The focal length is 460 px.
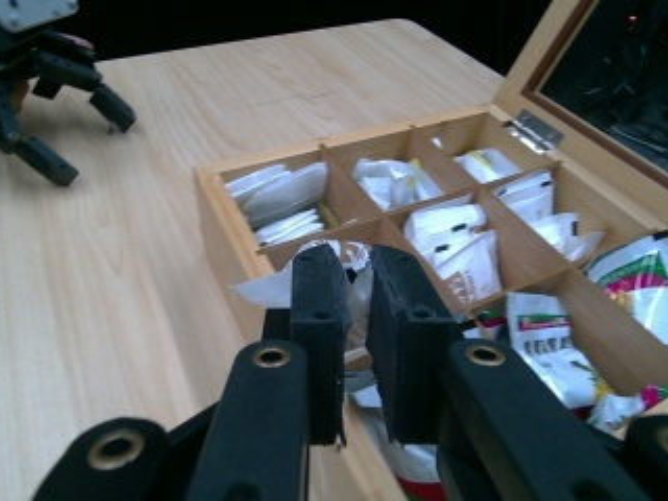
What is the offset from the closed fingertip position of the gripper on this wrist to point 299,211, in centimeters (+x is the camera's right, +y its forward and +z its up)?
(-2.6, 17.4, 3.1)

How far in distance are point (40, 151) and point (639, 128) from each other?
6.753 ft

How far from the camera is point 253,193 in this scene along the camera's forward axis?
0.259 meters

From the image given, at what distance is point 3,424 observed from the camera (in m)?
0.222

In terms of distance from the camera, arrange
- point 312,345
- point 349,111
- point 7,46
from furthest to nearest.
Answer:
point 349,111 > point 7,46 > point 312,345

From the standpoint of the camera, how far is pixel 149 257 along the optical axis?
0.306m

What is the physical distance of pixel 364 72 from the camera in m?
0.527

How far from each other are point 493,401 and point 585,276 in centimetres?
19.4

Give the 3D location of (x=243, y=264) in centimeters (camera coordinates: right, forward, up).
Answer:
(-4.3, 21.5, -0.6)

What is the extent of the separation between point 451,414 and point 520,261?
0.202m

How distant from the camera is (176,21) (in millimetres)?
1035

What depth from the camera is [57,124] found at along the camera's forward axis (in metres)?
0.402

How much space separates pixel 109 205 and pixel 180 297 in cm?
10.9

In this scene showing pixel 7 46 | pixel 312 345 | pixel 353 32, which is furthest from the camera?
pixel 353 32

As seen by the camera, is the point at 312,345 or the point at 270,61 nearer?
the point at 312,345

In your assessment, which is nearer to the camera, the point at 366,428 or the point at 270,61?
the point at 366,428

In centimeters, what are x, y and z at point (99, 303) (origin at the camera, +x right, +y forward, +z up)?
(-14.7, 27.7, -3.3)

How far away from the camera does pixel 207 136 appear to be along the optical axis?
410 mm

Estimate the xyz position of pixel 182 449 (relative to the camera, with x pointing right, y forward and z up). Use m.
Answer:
(-0.021, 0.061, -0.027)

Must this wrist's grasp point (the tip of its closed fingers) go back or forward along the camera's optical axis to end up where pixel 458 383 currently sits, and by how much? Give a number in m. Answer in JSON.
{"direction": "back", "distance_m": 0.044}

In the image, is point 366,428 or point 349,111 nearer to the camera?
point 366,428

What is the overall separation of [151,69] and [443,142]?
0.341 m

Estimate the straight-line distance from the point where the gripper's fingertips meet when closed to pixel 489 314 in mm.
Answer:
118

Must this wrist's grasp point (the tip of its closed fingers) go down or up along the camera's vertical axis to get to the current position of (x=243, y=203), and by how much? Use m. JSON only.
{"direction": "up", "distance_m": 0.034}

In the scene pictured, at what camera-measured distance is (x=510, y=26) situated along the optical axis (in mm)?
1452

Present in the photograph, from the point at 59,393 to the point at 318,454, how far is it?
5.82 inches

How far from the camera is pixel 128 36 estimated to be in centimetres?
104.7
